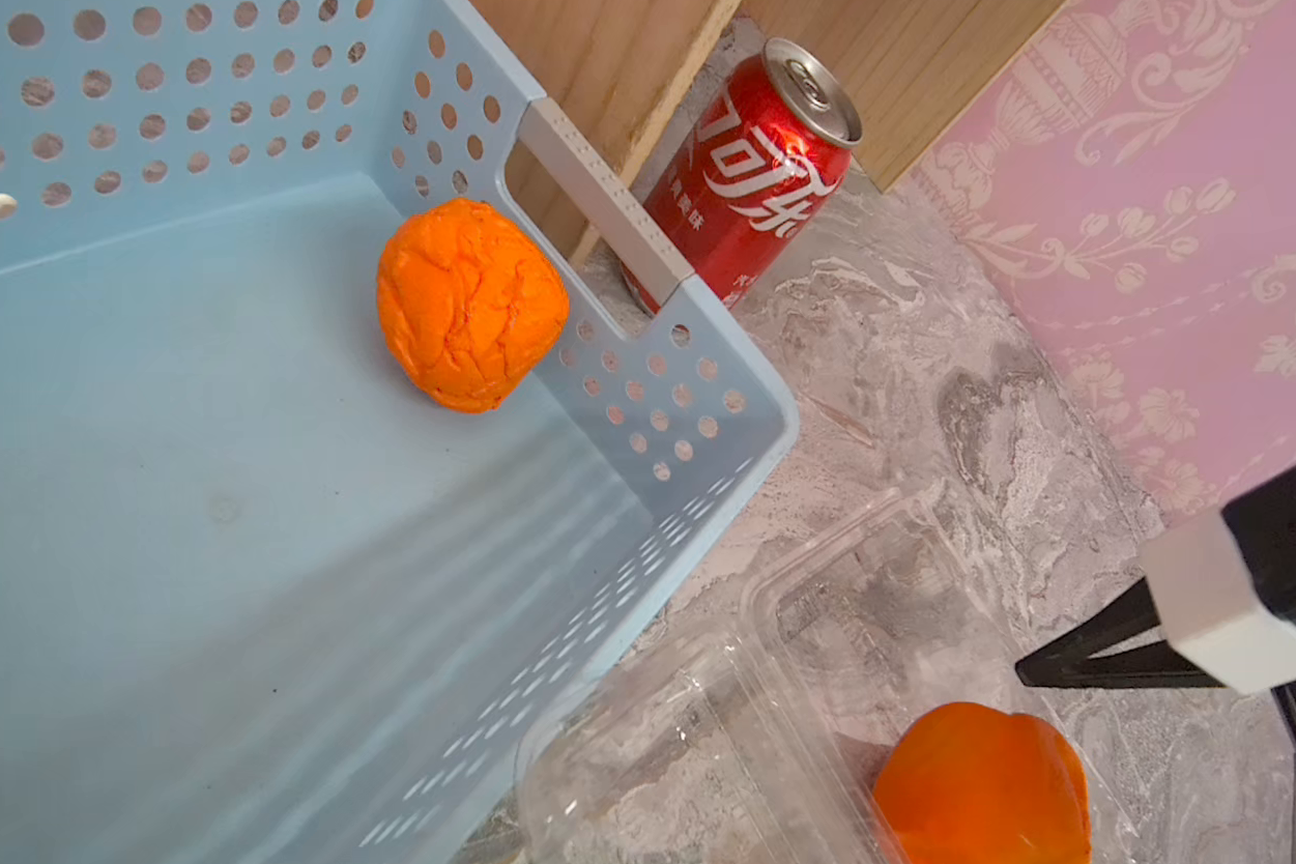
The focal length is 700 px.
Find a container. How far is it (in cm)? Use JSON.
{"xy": [761, 162], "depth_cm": 28.7}
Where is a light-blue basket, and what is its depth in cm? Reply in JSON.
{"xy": [119, 628], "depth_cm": 19.2}
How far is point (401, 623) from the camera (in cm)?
23.2
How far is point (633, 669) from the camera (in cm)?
27.1
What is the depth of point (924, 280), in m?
0.56
